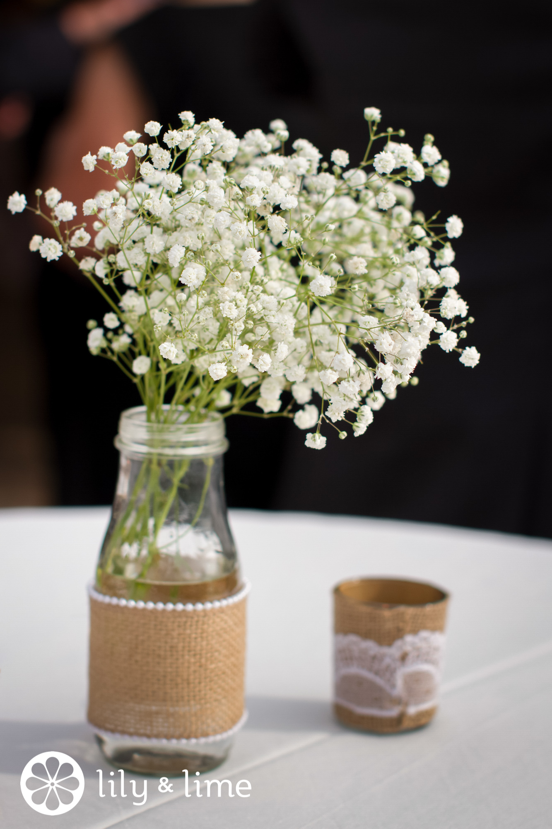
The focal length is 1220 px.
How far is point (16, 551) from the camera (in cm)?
73.0
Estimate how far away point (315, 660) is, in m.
0.599
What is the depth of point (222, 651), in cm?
49.0
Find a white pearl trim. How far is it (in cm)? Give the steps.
Position in the image: (169, 603)
Edge pixels: (95, 600), (242, 600)
Span in pixels = 242 - 95 = 147 px
Actual span: about 5.9 cm
Depth = focal length * actual span / span in pixels = 1220 * 5.9 / 147 = 49.0 cm
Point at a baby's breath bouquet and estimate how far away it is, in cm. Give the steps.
Position in the image: (263, 272)
Edge pixels: (32, 249), (462, 299)
Span in pixels = sqrt((462 - 32)^2 + (299 - 249)^2) = 433 px
Actual span: about 16.2 cm
Depth = focal length * actual span / span in pixels = 1220 * 16.2 / 433 = 45.6 cm
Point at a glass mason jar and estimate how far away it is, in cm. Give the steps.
Position in the image: (169, 549)
Edge pixels: (162, 771), (172, 408)
Span in pixels = sqrt((172 - 162)^2 + (771 - 408)^2) = 363 px
Actual span: about 14.4 cm
Depth = focal length * actual span / span in pixels = 1220 * 14.4 / 363 = 48.4 cm
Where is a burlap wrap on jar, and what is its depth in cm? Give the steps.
Position in the image: (166, 667)
Edge pixels: (90, 672), (244, 660)
Span in pixels = sqrt((244 - 90)^2 + (672 - 660)^2) = 154 px
Actual span: about 6.1 cm
Depth = focal length * actual span / span in pixels = 1220 * 6.1 / 154 = 48.3 cm
